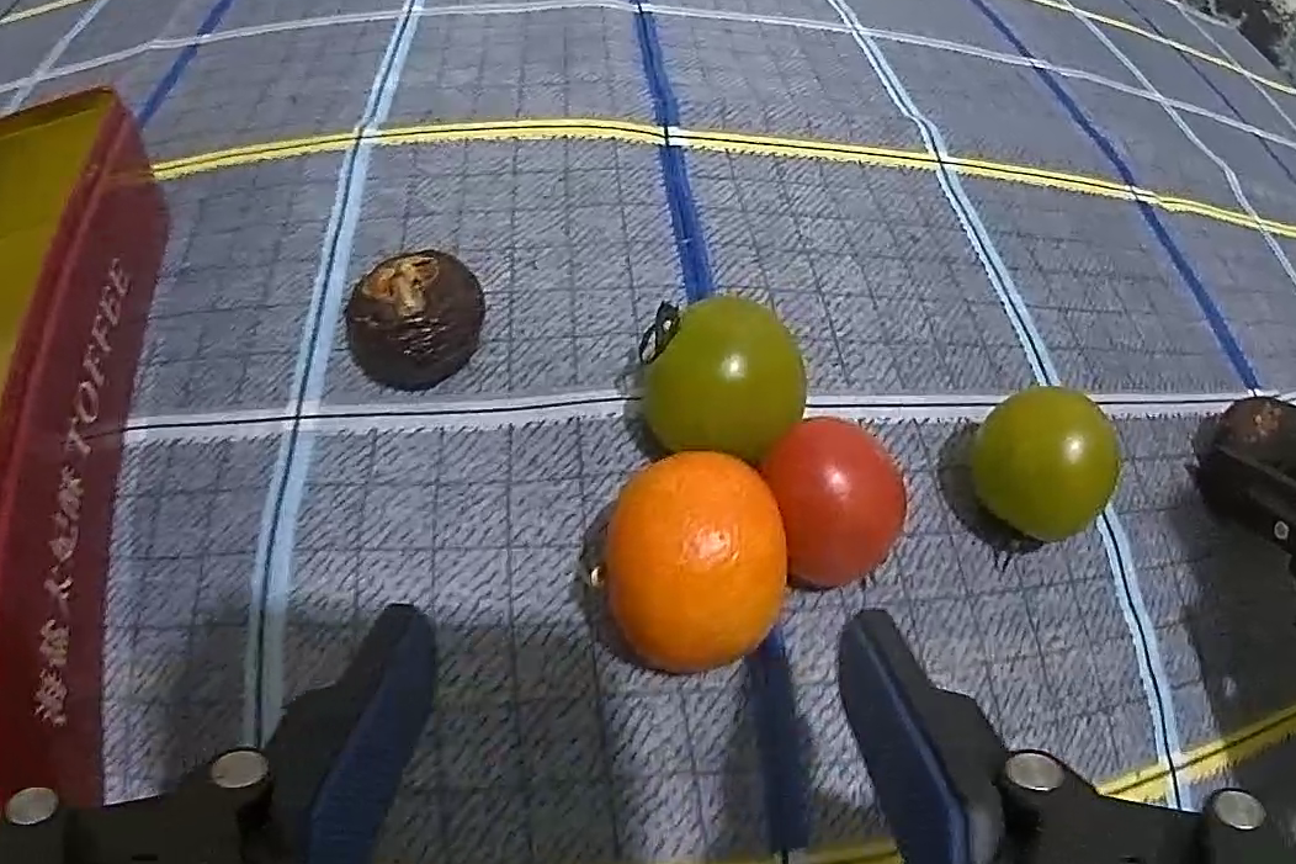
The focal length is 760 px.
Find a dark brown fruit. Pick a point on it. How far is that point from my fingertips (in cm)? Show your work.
Where the fingertips would meet: pixel (630, 615), depth ≈ 13.1 cm
Dark brown fruit: pixel (415, 316), depth ≈ 16.9 cm
Forward = object depth - fingertip depth = 16.9 - 13.1 = 3.8 cm
Right of the fingertips ≈ -5.0 cm
Down from the fingertips ≈ -5.8 cm
Distance = √(forward² + right² + down²) = √(3.8² + (-5.0)² + (-5.8)²) = 8.5 cm
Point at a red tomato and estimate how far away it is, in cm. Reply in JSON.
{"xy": [832, 477], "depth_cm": 14.3}
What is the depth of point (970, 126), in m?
0.279
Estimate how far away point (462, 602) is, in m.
0.152
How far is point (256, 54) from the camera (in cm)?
27.2
